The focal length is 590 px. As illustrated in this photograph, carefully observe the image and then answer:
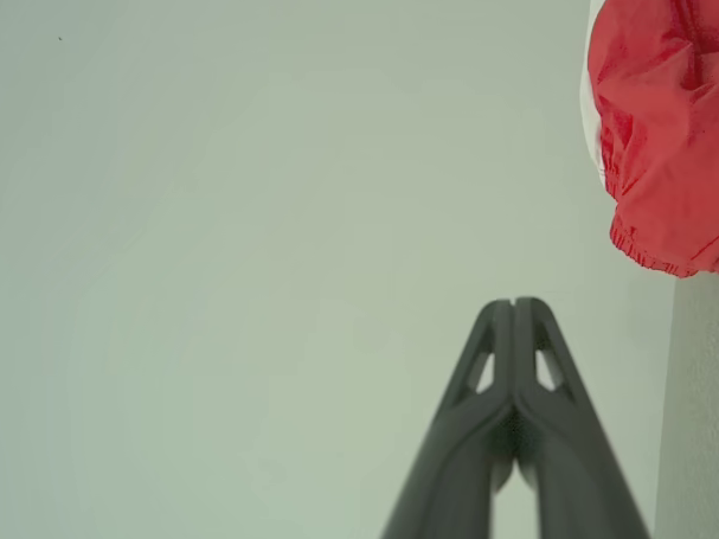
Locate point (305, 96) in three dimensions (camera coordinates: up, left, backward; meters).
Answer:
(0.158, 0.047, -0.557)

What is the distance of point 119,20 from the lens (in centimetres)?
56.3

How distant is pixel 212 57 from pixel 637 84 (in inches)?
16.63

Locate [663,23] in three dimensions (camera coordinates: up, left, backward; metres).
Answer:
(0.108, -0.130, -0.231)

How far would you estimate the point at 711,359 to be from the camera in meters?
0.284

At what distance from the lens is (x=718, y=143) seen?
211 millimetres

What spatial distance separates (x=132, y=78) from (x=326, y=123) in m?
0.173

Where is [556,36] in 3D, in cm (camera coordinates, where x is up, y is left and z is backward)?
(20.9, -17.2, -49.7)

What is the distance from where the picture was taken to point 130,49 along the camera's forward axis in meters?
0.569

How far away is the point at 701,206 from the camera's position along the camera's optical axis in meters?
0.231

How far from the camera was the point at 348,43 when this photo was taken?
0.535 m

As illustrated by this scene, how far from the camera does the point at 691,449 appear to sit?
33.0 cm

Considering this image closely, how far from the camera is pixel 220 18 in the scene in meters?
0.548

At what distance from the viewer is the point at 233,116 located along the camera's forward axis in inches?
22.54
